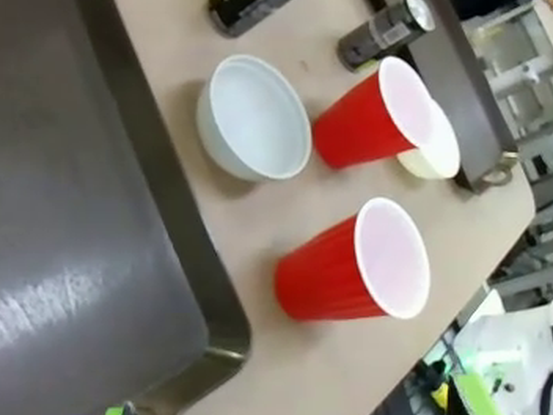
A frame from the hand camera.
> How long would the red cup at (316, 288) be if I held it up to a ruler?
125 mm
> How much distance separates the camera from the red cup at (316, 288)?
446 mm
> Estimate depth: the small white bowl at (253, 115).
522 mm
